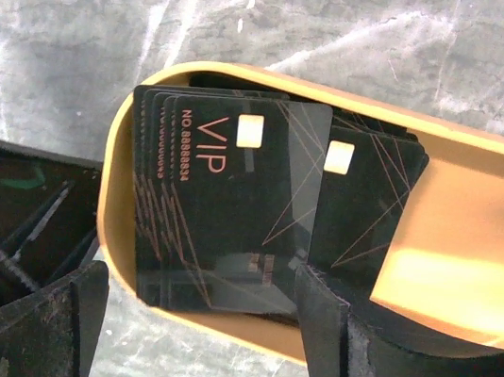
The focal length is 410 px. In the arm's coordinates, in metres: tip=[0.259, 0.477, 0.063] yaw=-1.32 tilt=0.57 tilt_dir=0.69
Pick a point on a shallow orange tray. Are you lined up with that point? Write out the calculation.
Shallow orange tray: pixel (494, 273)
Going straight down, the gripper lands at: (210, 260)
Offset right in the picture ~ 0.112 m
Offset up in the picture ~ -0.011 m
Picture right, in the arm's axes = (cos(yaw), sin(yaw)) = (cos(-1.32), sin(-1.32)) = (0.248, -0.969)
Picture up, in the arm's axes = (-sin(yaw), cos(yaw)) = (0.969, 0.248)
Move = offset right * picture right + offset up * picture up = 0.112 * (0.248, -0.969) + (-0.011) * (0.969, 0.248) = (0.017, -0.111) m
New position = tip + move = (0.259, 0.477) + (0.017, -0.111) = (0.276, 0.366) m
Distance to move = sqrt(0.017**2 + (-0.111)**2) = 0.112 m
Lined up (within 0.02 m)? 0.112 >= 0.02, so no
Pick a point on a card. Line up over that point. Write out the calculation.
Card: pixel (375, 163)
Going straight down, the gripper lands at: (210, 260)
Offset right in the picture ~ 0.057 m
Offset up in the picture ~ 0.038 m
Picture right, in the arm's axes = (cos(yaw), sin(yaw)) = (cos(-1.32), sin(-1.32)) = (0.248, -0.969)
Picture up, in the arm's axes = (-sin(yaw), cos(yaw)) = (0.969, 0.248)
Move = offset right * picture right + offset up * picture up = 0.057 * (0.248, -0.969) + 0.038 * (0.969, 0.248) = (0.051, -0.046) m
New position = tip + move = (0.259, 0.477) + (0.051, -0.046) = (0.310, 0.431) m
Distance to move = sqrt(0.051**2 + (-0.046)**2) = 0.069 m
Lined up already (within 0.02 m)? 0.069 >= 0.02, so no
